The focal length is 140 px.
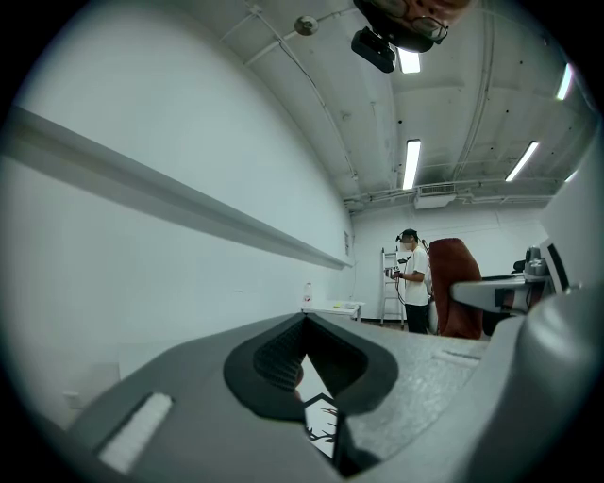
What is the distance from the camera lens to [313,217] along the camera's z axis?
69.65 inches

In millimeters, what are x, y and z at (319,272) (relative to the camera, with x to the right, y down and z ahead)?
(228, 425, 1973)

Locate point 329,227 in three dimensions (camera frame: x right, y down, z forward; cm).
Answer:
(42.7, -23.0, 225.2)

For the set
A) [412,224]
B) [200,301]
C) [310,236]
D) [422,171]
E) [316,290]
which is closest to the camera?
[200,301]

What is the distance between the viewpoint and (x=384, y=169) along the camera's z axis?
8.208 feet

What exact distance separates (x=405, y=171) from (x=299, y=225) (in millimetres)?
2003

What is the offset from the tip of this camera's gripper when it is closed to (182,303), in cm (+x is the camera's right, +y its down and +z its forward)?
(-62.6, 26.1, 45.8)

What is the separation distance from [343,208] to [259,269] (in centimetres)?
271.8

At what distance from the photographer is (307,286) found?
163.1cm

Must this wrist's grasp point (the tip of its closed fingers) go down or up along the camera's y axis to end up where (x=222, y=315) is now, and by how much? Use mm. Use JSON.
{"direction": "down", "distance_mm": 399}

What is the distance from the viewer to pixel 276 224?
112.3 cm

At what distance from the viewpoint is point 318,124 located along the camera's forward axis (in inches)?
64.00

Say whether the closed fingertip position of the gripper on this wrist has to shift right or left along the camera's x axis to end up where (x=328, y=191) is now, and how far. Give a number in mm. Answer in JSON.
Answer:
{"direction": "right", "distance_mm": 449}

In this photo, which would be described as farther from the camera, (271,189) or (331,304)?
(331,304)

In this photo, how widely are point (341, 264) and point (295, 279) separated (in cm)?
163.2

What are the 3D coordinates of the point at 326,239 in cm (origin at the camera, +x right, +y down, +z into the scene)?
(33.5, -4.3, 206.7)

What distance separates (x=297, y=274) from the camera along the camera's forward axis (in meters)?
1.51

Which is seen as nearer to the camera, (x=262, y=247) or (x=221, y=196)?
(x=221, y=196)

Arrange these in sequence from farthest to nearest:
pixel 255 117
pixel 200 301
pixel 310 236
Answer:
pixel 310 236
pixel 255 117
pixel 200 301

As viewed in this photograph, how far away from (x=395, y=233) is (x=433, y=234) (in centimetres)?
97.2

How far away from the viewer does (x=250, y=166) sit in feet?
3.07

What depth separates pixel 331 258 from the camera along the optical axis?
91.10 inches

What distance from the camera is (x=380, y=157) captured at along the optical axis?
7.326 feet

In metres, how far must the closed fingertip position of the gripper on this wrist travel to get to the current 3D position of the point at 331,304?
1.80

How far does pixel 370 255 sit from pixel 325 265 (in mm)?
1862

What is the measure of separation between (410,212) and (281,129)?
3546 millimetres
